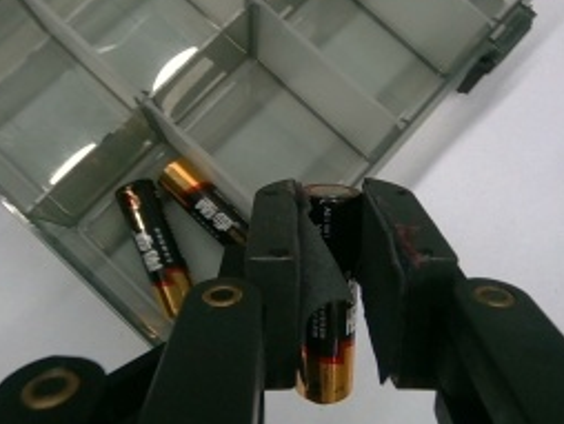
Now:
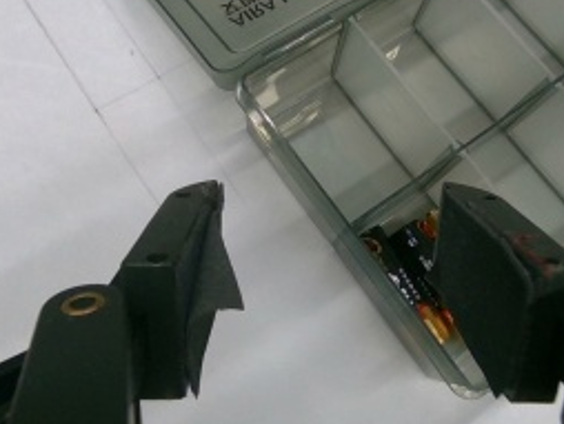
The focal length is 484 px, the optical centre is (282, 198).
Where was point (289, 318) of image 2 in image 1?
[38, 314]
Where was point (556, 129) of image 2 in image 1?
[285, 51]
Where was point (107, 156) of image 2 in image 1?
out of view
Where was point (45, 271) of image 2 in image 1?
out of view
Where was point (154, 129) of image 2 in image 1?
out of view
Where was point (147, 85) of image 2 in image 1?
out of view
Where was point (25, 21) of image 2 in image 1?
out of view
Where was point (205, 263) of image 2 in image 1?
on the gripper
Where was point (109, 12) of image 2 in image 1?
out of view
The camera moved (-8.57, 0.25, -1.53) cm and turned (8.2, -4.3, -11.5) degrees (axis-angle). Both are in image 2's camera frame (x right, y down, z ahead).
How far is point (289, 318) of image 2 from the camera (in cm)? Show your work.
Same point in image 1: (38, 314)
Lens distortion: small
Without the rotation = (38, 314) rotated by (-8.2, 4.3, 11.5) degrees = (49, 336)
Disparity in x = 49 - 289 = -240 px
Pixels from centre = 49 - 282 = -233 px
Depth = (focal length * move right - pixels from centre * move ahead) / disparity = (484 * (-8.57) - (-233) * (-1.53)) / (-240) = (-4147.88 - 356.49) / (-240) = -4504.37 / (-240) = 18.8 cm
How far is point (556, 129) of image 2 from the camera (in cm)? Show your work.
Same point in image 1: (285, 51)
Lens distortion: small
Without the rotation = (285, 51) rotated by (-8.2, 4.3, 11.5) degrees = (342, 130)
Disparity in x = 342 - 556 = -214 px
Pixels from centre = 342 - 282 = 60 px
Depth = (focal length * move right - pixels from centre * move ahead) / disparity = (484 * (-8.57) - 60 * (-1.53)) / (-214) = (-4147.88 - (-91.8)) / (-214) = -4056.08 / (-214) = 19.0 cm
